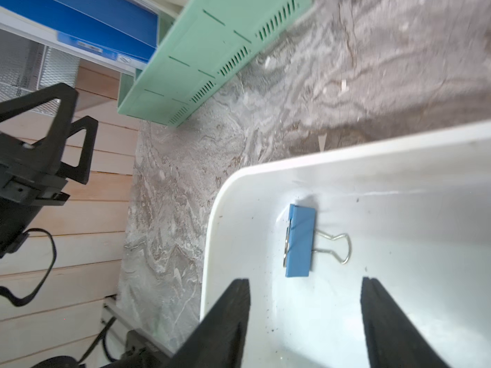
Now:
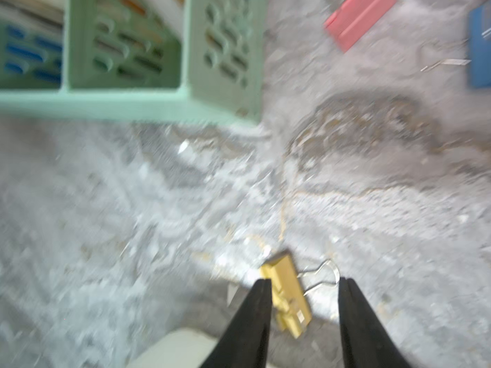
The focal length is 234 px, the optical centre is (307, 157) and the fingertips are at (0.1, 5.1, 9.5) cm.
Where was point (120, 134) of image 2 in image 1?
[231, 85]
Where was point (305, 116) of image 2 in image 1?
out of view
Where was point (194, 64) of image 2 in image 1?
out of view
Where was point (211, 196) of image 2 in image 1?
[291, 78]
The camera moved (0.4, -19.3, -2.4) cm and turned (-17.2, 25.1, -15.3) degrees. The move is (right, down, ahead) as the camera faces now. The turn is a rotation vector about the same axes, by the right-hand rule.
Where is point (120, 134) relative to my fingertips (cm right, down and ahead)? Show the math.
Same point in image 1: (231, 85)
Lens distortion: small
Without the rotation = (231, 85) rotated by (17.2, -25.1, 15.3) degrees = (104, -91)
Shift in y = -91 - 134 = -225 px
Pixels from centre = -91 - 157 = -248 px
Depth = (focal length · move down - pixels from centre · move ahead) / shift = (234 · (-19.3) - (-248) · (-2.4)) / (-225) = (-4516.2 - 595.2) / (-225) = -5111.4 / (-225) = 22.7 cm
Right of the camera ≈ -18.0 cm
Down from the camera ≈ -2.1 cm
Offset = (right, down, depth) - fingertips = (-18.0, -2.1, 22.7) - (0.1, 5.1, 9.5) = (-18.1, -7.2, 13.2) cm
Would the fingertips close on that exact spot? no
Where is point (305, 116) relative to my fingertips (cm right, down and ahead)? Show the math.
Same point in image 1: out of view, so can't triangulate
Depth ≈ 19.5 cm
Right of the camera ≈ -0.2 cm
Down from the camera ≈ -3.2 cm
Offset = (right, down, depth) - fingertips = (-0.2, -3.2, 19.5) - (0.1, 5.1, 9.5) = (-0.3, -8.3, 10.0) cm
Would the fingertips close on that exact spot? no
